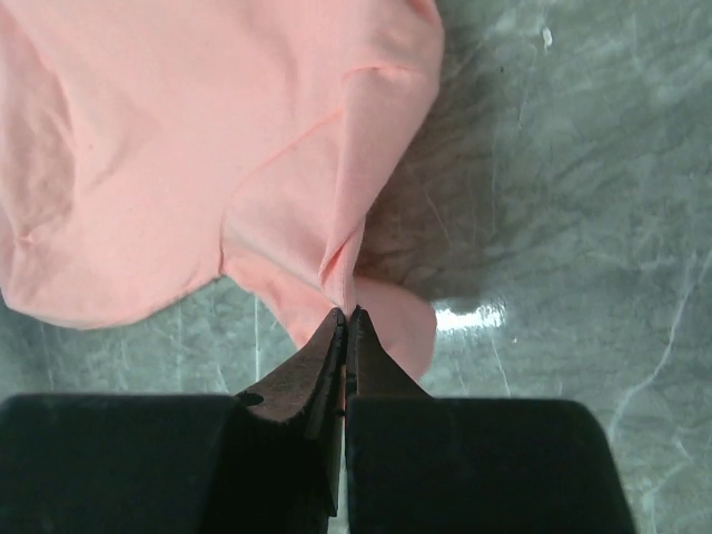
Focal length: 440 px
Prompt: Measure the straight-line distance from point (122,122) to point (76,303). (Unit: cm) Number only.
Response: 16.4

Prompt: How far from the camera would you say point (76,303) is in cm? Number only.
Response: 37.2

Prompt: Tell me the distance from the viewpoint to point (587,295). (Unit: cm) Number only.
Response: 19.9

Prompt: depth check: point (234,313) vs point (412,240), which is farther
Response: point (234,313)

